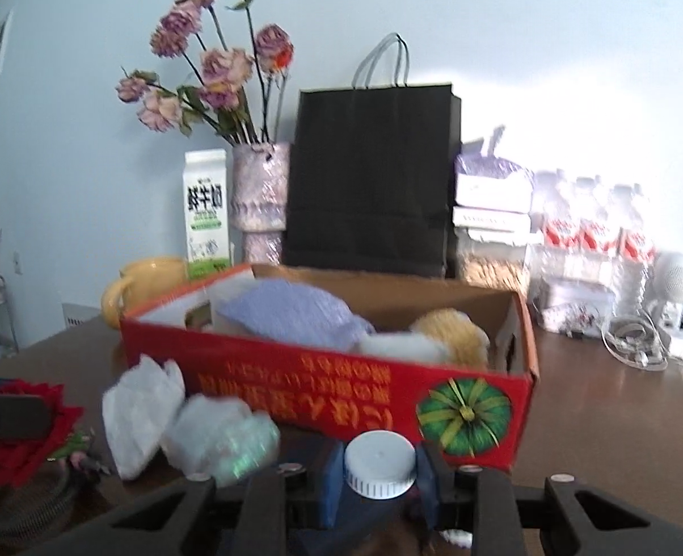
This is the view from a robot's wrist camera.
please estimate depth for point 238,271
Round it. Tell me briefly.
Approximately 51cm.
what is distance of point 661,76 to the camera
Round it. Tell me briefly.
Looks like 48cm.
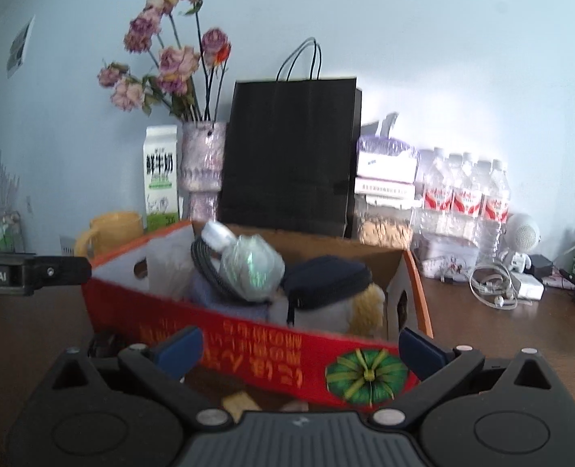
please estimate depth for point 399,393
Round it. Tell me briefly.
Approximately 18cm.
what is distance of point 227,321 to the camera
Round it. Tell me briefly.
Looks like 21cm.
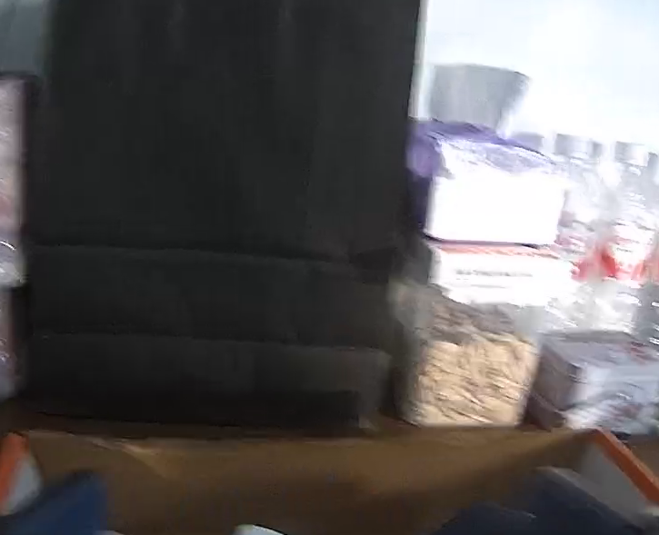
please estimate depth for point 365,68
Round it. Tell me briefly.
Approximately 43cm.
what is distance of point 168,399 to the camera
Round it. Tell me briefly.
Looks like 48cm.
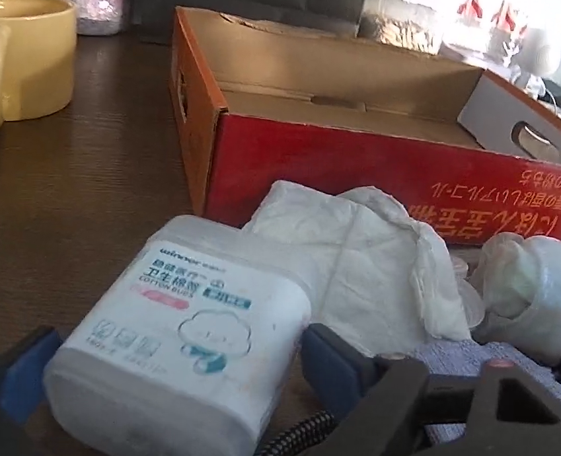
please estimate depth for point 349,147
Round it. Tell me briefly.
Approximately 22cm.
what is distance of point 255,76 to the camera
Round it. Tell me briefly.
Looks like 43cm.
